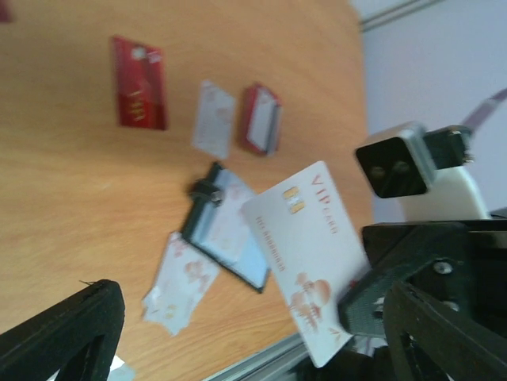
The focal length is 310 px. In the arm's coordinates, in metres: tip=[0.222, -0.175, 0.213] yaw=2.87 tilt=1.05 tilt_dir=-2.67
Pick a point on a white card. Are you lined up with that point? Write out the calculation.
White card: pixel (215, 111)
Going straight down, the gripper lands at: (31, 264)
Gap right in the picture ≈ 0.170 m
Gap up in the picture ≈ 0.174 m
Picture right, in the arm's axes = (cos(yaw), sin(yaw)) = (cos(2.87), sin(2.87)) = (-0.963, 0.268)
Picture up, in the arm's axes = (-sin(yaw), cos(yaw)) = (-0.268, -0.963)
Move = gap right × picture right + gap up × picture up = 0.170 × (-0.963, 0.268) + 0.174 × (-0.268, -0.963) = (-0.210, -0.122) m
Goal = tip + move = (0.222, -0.175) + (-0.210, -0.122) = (0.012, -0.297) m
Length of the move = √((-0.210)² + (-0.122)²) = 0.243 m
Lined up (within 0.02 m)? 0.243 ≥ 0.02, so no
